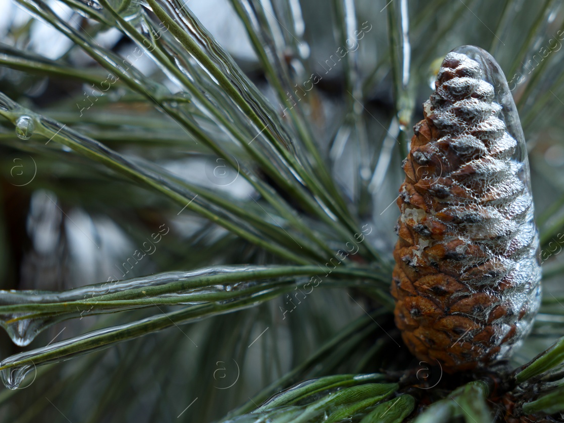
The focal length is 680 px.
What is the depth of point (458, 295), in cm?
13.6
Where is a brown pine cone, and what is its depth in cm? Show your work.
Pixel: (467, 223)
Endpoints: (462, 369), (472, 48)
Size in pixels = √((472 − 462)² + (369 − 48)²) = 321 px
Real size ≈ 6.3 cm
Depth = focal length × real size / size in pixels = 680 × 6.3 / 321 = 13.3 cm
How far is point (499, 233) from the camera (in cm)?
13.1
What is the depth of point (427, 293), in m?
0.137
